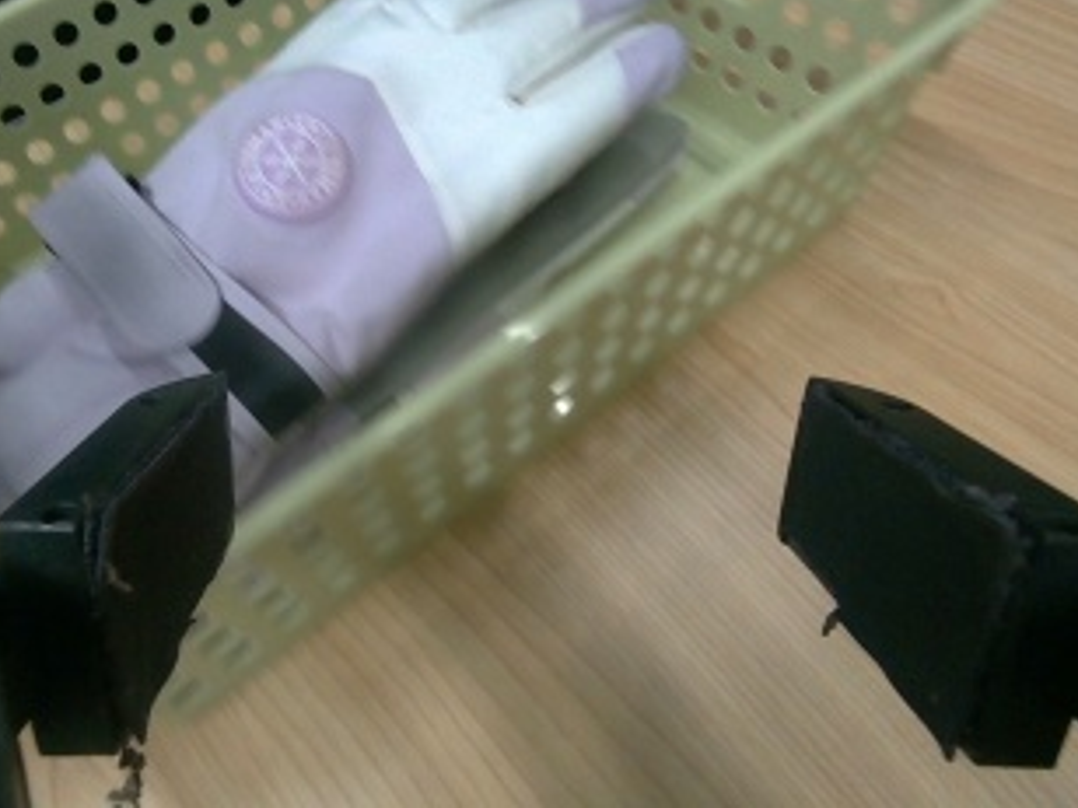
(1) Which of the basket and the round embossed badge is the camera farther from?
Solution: basket
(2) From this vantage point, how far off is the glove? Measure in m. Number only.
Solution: 0.205
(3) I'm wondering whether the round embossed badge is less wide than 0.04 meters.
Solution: Yes
